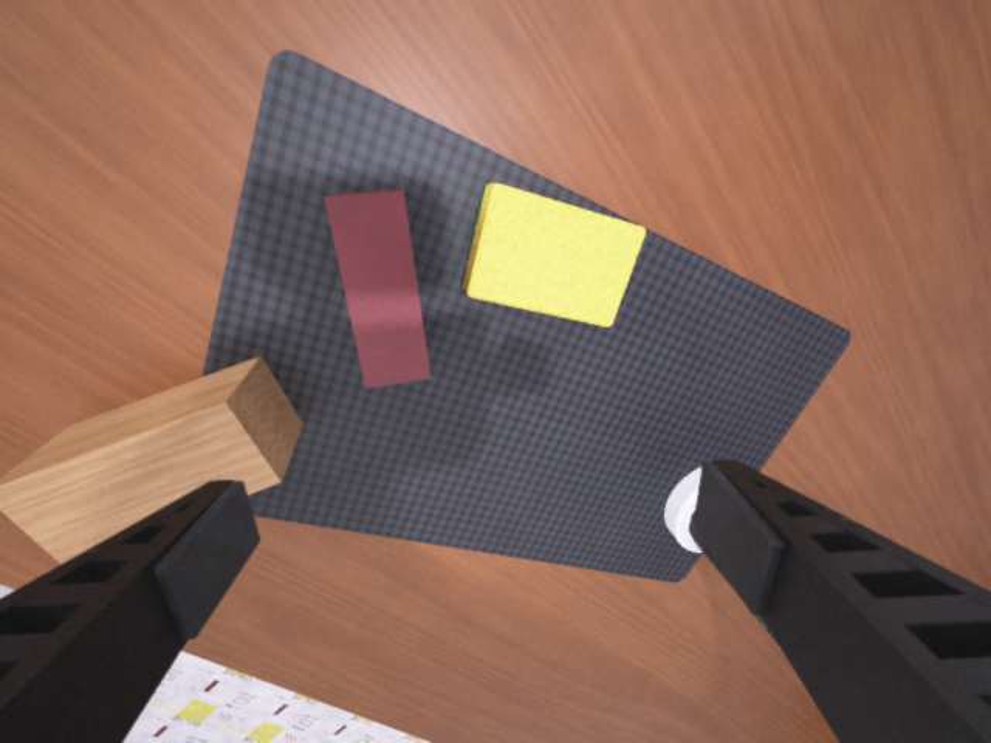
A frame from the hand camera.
Looking at this frame, how far are the fingertips from the block @ 152,457? (in mm)
Answer:
The block @ 152,457 is 209 millimetres away.
aligned with the block @ 380,285 within 32 millimetres? Yes or no?
Answer:
no
Could you tell me the side and height adjustment to line the gripper up with the sponge @ 548,256? (in mm)
Answer:
Needs 38 millimetres to the right and 27 millimetres up to point at the sponge @ 548,256.
Lateral shift needed to align the end effector with the spot at 696,85? (in mm)
Answer:
128 millimetres to the right, more or less.
